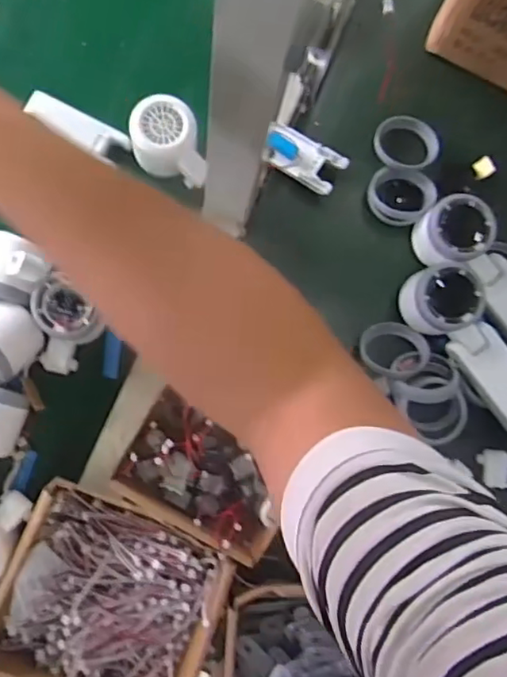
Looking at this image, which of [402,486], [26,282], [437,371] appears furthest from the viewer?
[437,371]

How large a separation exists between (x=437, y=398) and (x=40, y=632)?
0.373 m

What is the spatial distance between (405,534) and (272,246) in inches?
13.81

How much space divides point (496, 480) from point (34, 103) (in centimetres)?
54.1

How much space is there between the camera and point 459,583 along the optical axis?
0.736ft

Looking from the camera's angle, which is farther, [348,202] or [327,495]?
[348,202]

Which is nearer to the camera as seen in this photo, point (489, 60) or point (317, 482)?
point (317, 482)

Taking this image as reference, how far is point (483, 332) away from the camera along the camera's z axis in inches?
20.60

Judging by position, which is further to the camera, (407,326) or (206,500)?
(407,326)

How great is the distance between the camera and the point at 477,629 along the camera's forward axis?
20.9 cm

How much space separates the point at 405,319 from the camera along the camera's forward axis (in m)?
0.554

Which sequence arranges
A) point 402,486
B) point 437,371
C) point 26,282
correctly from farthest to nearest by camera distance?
1. point 437,371
2. point 26,282
3. point 402,486

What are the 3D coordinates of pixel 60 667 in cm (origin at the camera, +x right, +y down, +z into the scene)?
(-15.1, 25.7, 46.6)

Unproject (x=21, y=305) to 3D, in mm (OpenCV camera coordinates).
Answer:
(-192, -27, 489)

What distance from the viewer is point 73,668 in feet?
1.508

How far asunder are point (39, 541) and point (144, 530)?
0.280 feet

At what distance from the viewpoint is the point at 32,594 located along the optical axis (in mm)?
469

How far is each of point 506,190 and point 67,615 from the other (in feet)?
1.887

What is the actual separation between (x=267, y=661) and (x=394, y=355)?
0.910ft

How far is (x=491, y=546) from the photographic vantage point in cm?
23.7

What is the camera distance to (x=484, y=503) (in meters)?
0.270

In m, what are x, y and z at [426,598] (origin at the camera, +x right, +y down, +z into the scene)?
(0.065, 0.097, 0.229)

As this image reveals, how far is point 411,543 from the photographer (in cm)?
24.4
